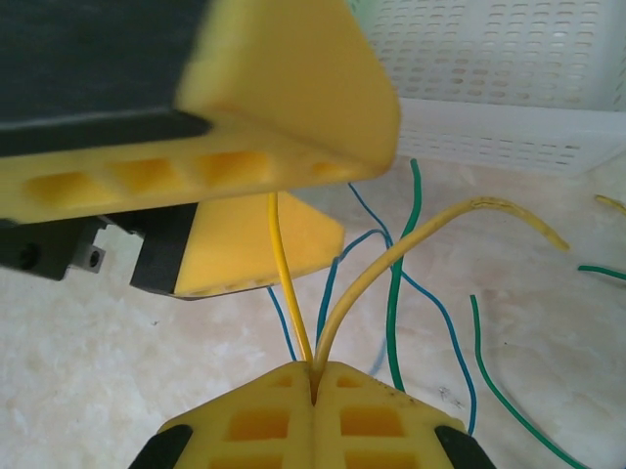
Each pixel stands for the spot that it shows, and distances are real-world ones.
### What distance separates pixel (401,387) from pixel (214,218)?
16.5 cm.

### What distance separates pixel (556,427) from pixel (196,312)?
24.9 cm.

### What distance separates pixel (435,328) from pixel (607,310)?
9.5 cm.

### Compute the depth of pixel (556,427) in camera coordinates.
20.5 cm.

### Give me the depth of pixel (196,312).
30.5 cm.

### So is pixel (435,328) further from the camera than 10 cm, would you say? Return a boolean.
True

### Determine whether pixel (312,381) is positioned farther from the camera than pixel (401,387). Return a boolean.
False

